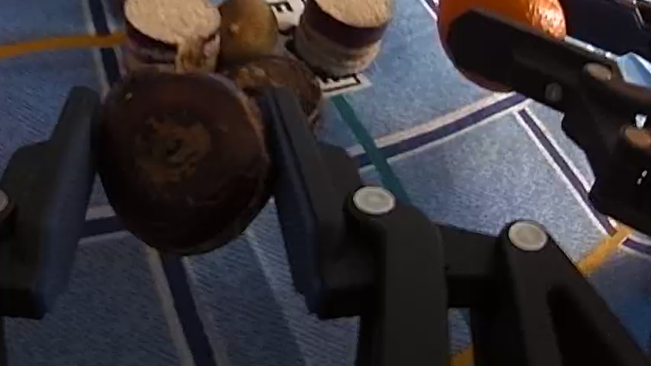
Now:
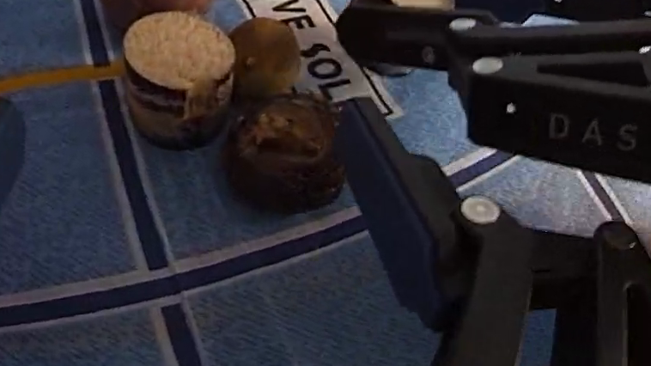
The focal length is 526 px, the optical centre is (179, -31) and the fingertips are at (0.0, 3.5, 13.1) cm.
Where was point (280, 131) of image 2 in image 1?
[259, 80]
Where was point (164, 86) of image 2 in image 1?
[159, 40]
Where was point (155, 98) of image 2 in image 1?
[151, 52]
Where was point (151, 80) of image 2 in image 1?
[148, 35]
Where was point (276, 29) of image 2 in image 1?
[257, 5]
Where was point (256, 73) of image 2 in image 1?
[239, 40]
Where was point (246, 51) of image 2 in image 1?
[230, 19]
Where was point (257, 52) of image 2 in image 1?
[240, 20]
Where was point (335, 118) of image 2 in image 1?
[307, 74]
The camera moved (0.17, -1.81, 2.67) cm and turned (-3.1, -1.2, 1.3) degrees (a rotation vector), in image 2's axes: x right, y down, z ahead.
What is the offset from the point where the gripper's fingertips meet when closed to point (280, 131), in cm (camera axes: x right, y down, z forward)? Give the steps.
Match in image 1: (259, 80)
Lens distortion: small
Without the rotation = (259, 80) rotated by (3.1, 1.2, -1.3) degrees = (272, 49)
Disparity in y = 49 − 131 = -82 px
Pixels from centre = 49 − (-31) = 80 px
Depth = (focal length × move down − pixels from centre × move ahead) / disparity = (526 × (-1.81) − 80 × 2.67) / (-82) = (-952.06 − 213.6) / (-82) = -1165.66 / (-82) = 14.2 cm
Right of the camera ≈ 2.9 cm
Down from the camera ≈ 4.6 cm
From the fingertips = (right, down, depth) − fingertips = (2.9, 4.6, 14.2) − (0.0, 3.5, 13.1) = (2.9, 1.1, 1.1) cm
Between the fingers? maybe
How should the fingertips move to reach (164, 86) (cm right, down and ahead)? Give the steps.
Match in image 1: (159, 40)
Lens distortion: small
Without the rotation = (159, 40) rotated by (3.1, 1.2, -1.3) degrees = (171, 11)
Disparity in y = 11 − 86 = -75 px
Pixels from centre = 11 − (-31) = 42 px
Depth = (focal length × move down − pixels from centre × move ahead) / disparity = (526 × (-1.81) − 42 × 2.67) / (-75) = (-952.06 − 112.14) / (-75) = -1064.2 / (-75) = 14.2 cm
Right of the camera = (x − centre x) × depth / focal length = (164 − 179) × 14.2 / 526 = -0.4 cm
Down from the camera = (y − centre y) × depth / focal length = (86 − (-31)) × 14.2 / 526 = 3.2 cm
From the fingertips = (right, down, depth) − fingertips = (-0.4, 3.2, 14.2) − (0.0, 3.5, 13.1) = (-0.4, -0.3, 1.1) cm
Between the fingers? maybe
